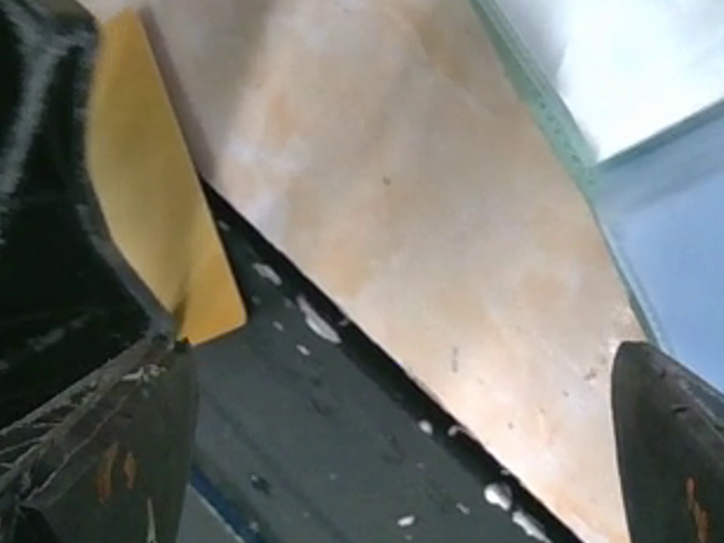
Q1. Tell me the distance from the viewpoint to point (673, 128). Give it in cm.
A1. roughly 18.1 centimetres

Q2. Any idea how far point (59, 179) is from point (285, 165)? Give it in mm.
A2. roughly 71 millimetres

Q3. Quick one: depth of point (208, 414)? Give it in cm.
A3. roughly 27.0 centimetres

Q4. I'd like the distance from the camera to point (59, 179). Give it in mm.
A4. roughly 182 millimetres

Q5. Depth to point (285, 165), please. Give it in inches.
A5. roughly 9.6 inches

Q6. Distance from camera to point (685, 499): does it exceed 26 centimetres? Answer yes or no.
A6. no

